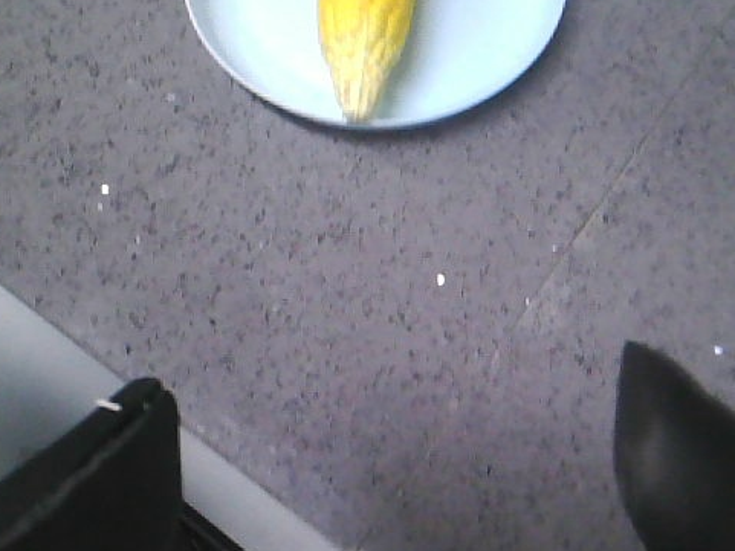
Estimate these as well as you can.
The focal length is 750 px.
Please compare the spot at (498,136) and the spot at (350,539) and say which is nearer to the camera.
The spot at (350,539) is closest.

depth of the spot at (714,458)
Somewhere near 3.5 inches.

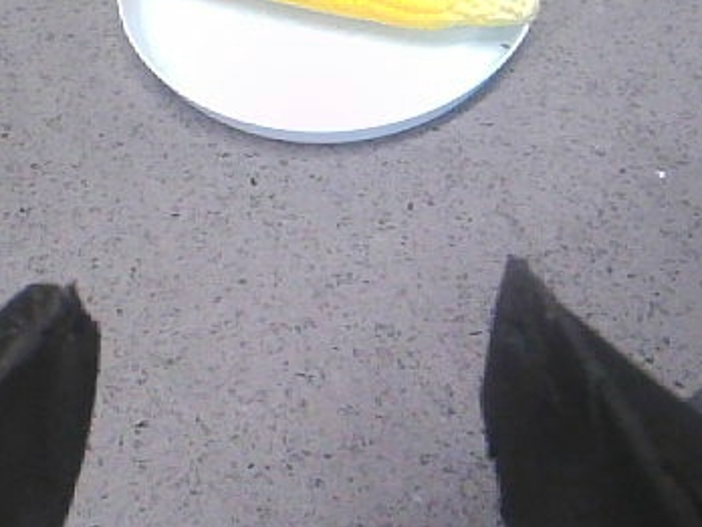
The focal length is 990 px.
Please compare the spot at (626,21) and the spot at (460,336) and say which is nearer to the camera.
The spot at (460,336) is closest.

depth of the spot at (358,81)
Somewhere near 15.8 inches.

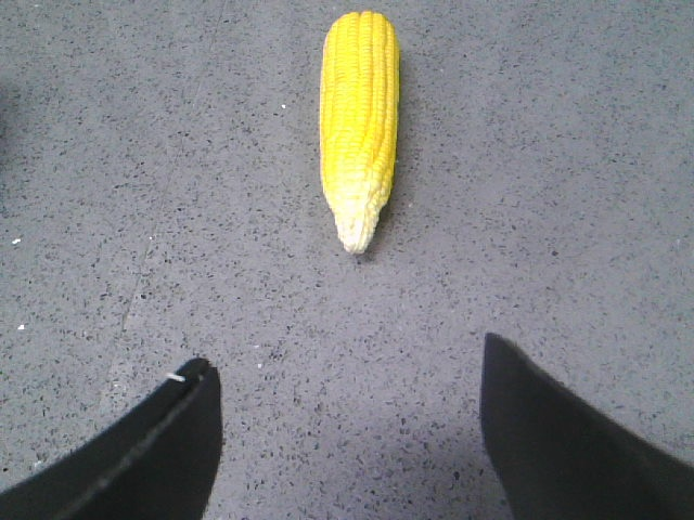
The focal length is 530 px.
Please compare the spot at (691,79) and the spot at (643,245) and say which is nearer to the camera.
The spot at (643,245) is closest.

depth of the spot at (114,231)
Somewhere near 12.6 inches.

